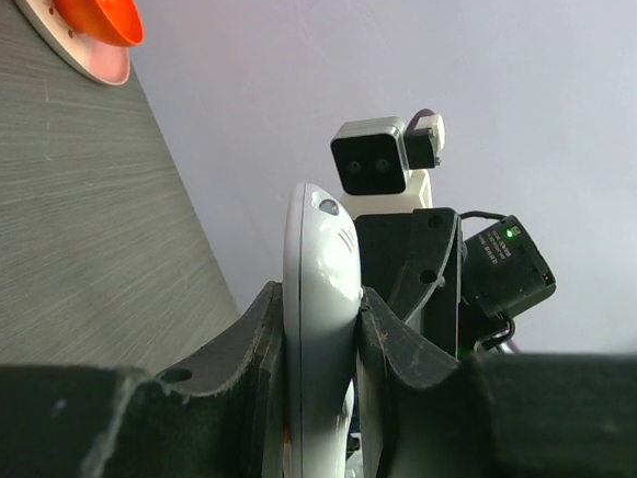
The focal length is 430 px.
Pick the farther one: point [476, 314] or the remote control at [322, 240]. point [476, 314]
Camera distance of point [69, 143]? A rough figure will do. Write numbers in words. forty-three centimetres
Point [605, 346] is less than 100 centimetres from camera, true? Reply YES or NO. YES
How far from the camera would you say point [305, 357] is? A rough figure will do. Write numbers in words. eleven centimetres
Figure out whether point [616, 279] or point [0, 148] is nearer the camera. point [0, 148]
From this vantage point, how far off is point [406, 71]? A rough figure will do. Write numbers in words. sixty-five centimetres
